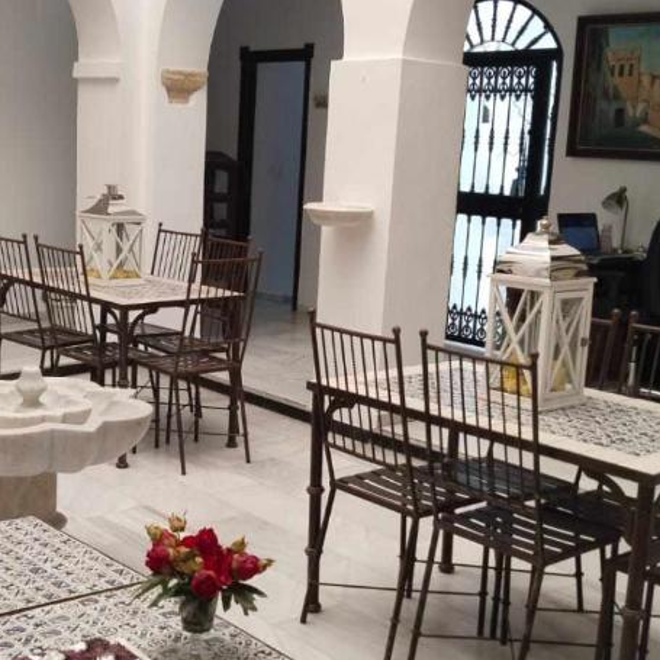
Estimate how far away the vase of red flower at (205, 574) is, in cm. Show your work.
Endpoints: (144, 564), (272, 564)
Actual size: about 24.4 cm
Apparent size = 272 - 144 = 128 px
Focal length: about 1210 px
Distance = focal length * actual size / apparent size = 1210 * 24.4 / 128 = 230.7 cm
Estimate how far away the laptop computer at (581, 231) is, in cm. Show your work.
Endpoints: (558, 233), (600, 233)
Actual size: about 26.2 cm
Apparent size = 600 - 558 = 42 px
Distance = focal length * actual size / apparent size = 1210 * 26.2 / 42 = 754.8 cm
